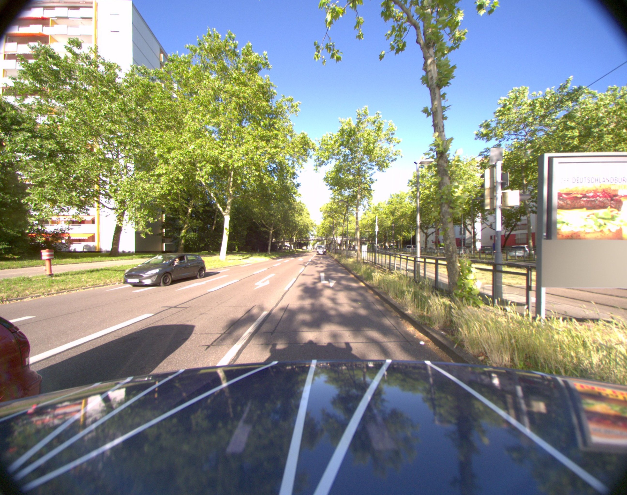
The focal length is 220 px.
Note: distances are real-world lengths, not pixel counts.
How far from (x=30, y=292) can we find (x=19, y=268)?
7.69m

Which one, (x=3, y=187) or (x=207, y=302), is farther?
(x=3, y=187)

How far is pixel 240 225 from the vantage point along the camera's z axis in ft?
154

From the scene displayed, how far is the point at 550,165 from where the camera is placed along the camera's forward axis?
3.25 metres

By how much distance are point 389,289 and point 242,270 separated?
13128 millimetres

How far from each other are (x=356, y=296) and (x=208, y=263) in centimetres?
1663

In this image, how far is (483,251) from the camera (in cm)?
1937

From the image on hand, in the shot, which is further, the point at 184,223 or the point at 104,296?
the point at 184,223

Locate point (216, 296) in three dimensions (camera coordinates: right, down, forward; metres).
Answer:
(-3.70, 1.73, 8.25)

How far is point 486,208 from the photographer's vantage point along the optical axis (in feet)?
18.8

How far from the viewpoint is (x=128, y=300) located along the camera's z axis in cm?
788

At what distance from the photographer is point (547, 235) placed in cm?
319

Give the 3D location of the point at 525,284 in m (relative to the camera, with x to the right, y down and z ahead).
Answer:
(3.41, 0.56, 3.56)

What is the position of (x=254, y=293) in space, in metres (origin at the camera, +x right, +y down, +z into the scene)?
(-2.35, 1.67, 8.56)

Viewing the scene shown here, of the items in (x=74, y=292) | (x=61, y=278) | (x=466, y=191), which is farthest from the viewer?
(x=61, y=278)

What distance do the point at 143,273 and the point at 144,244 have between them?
3485 centimetres

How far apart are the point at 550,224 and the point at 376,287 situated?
4.93 metres

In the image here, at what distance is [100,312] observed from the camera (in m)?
6.35

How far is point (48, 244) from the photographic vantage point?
54.0 ft

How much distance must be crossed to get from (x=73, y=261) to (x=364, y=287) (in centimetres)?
2095

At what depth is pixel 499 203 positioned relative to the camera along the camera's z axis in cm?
545

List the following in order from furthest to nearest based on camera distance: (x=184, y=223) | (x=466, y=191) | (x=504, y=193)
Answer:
(x=184, y=223) → (x=504, y=193) → (x=466, y=191)
